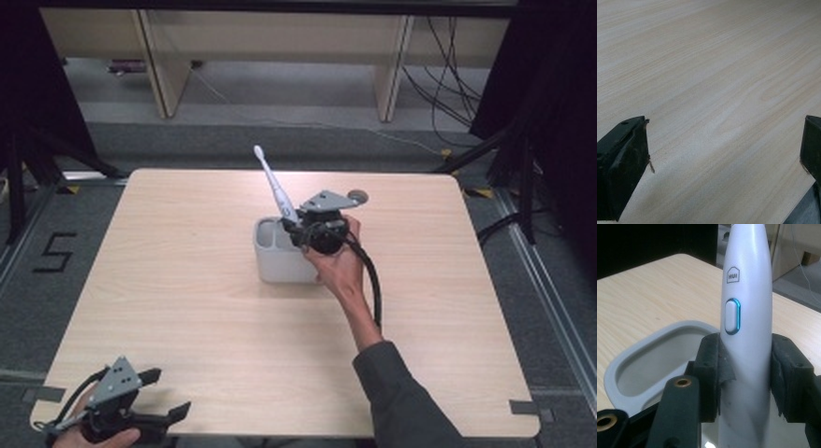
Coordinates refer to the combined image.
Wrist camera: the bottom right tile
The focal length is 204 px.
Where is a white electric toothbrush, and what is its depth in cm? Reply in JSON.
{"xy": [745, 317], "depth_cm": 8.9}
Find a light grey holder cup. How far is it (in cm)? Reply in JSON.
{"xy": [645, 364], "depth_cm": 13.4}
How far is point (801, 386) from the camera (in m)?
0.074
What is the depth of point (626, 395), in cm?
10.7
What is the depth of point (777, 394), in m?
0.086
